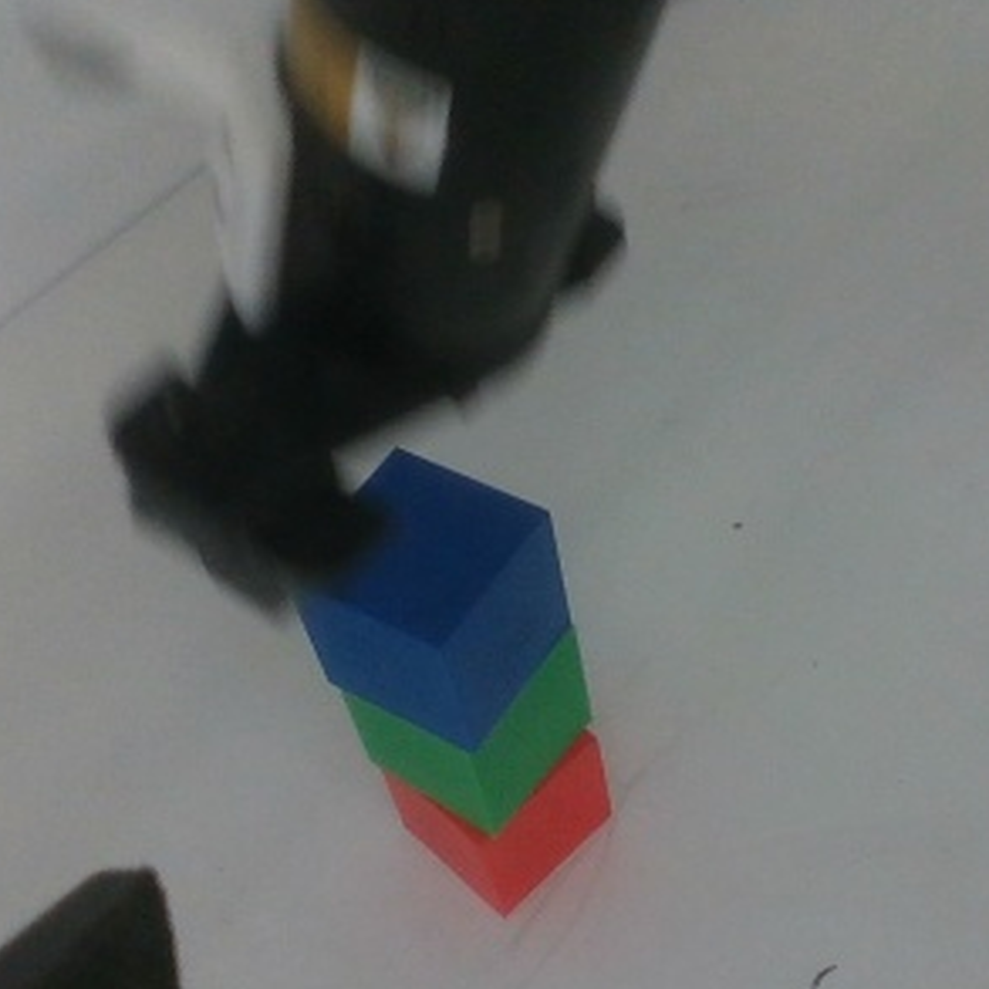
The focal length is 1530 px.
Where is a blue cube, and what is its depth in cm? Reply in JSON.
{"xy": [440, 622], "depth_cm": 36.6}
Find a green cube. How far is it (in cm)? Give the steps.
Pixel: (477, 781)
Endpoints: (390, 772), (588, 716)
Size in pixels = sqrt((588 - 390)**2 + (772 - 716)**2) = 206 px
Physical size ~ 6.0 cm
Depth = focal length * physical size / size in pixels = 1530 * 6.0 / 206 = 44.6 cm
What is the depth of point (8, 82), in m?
0.650
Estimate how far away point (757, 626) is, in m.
0.565
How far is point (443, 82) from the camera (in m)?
0.233
